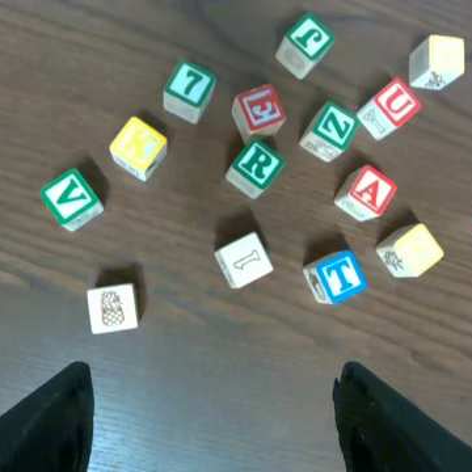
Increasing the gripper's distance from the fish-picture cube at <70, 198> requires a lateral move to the right.
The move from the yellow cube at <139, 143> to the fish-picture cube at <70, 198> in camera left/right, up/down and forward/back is 0.05 m to the left, 0.04 m down and 0.01 m back.
